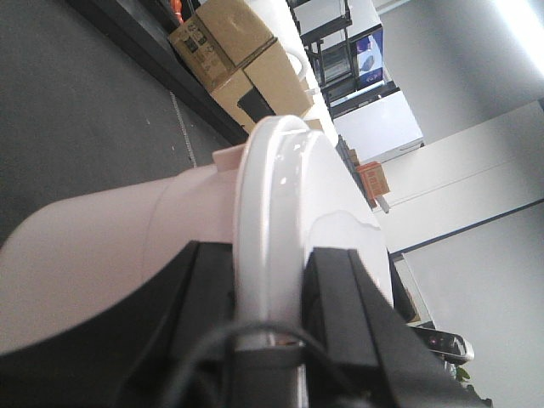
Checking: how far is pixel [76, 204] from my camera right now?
8.8 in.
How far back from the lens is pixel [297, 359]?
Depth: 3.6 in.
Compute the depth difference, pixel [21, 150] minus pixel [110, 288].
Pixel [21, 150] is farther by 11.7 in.
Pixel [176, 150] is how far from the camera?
Its depth is about 37.1 in.
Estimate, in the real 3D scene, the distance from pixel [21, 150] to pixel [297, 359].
approx 19.0 in
